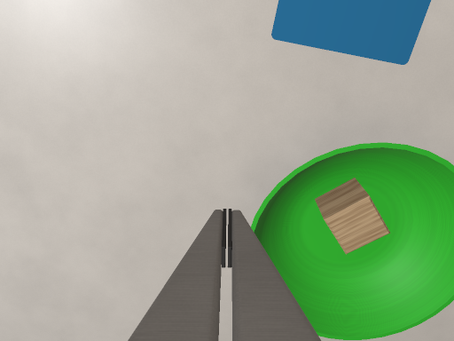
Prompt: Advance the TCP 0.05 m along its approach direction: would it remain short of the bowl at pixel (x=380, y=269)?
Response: yes

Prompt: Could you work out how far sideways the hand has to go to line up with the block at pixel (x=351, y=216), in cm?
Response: 7.7 cm right

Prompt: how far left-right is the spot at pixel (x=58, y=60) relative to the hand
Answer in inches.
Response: 4.3 in left

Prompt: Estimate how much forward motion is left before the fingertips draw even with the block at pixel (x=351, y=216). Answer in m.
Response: 0.041 m

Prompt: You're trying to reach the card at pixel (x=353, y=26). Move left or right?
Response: right

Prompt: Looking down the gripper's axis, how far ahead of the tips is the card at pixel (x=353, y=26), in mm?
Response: 77 mm

